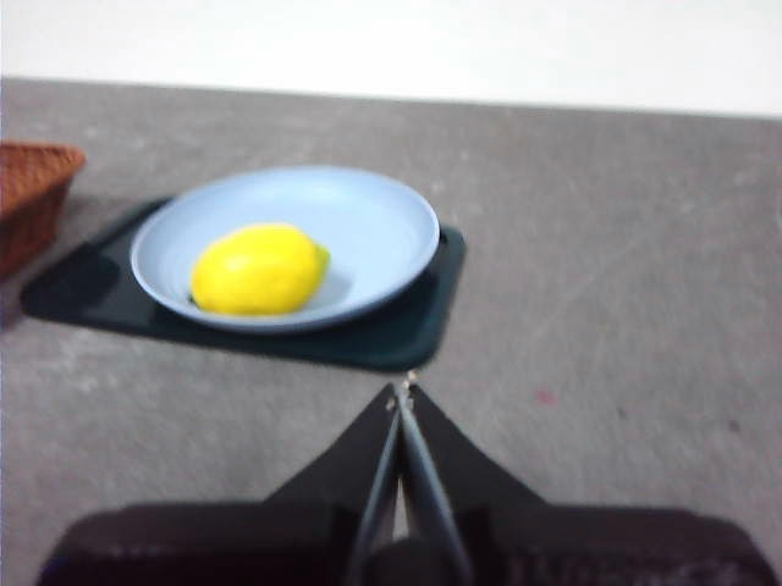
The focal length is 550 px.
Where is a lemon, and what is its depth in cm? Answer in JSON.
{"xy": [255, 269], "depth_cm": 29.7}
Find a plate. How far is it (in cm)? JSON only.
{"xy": [367, 227], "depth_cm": 40.7}
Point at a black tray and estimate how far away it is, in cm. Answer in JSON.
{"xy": [392, 330], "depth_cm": 32.5}
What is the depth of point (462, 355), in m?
0.314
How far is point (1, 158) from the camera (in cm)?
41.5
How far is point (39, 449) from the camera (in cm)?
25.9
